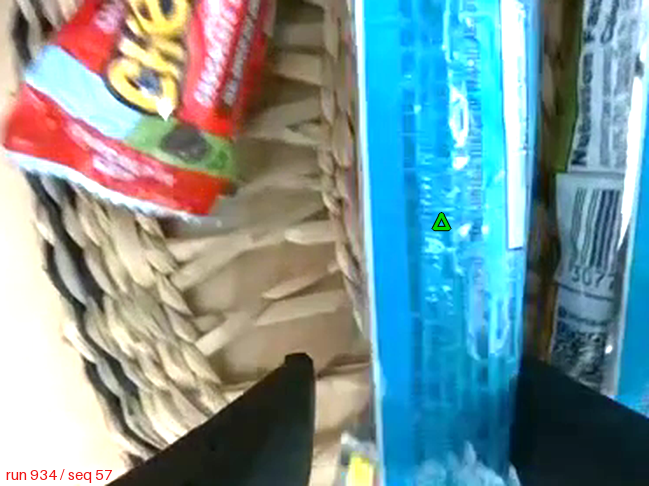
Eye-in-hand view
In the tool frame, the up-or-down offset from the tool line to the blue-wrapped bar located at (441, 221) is 4 centimetres up.
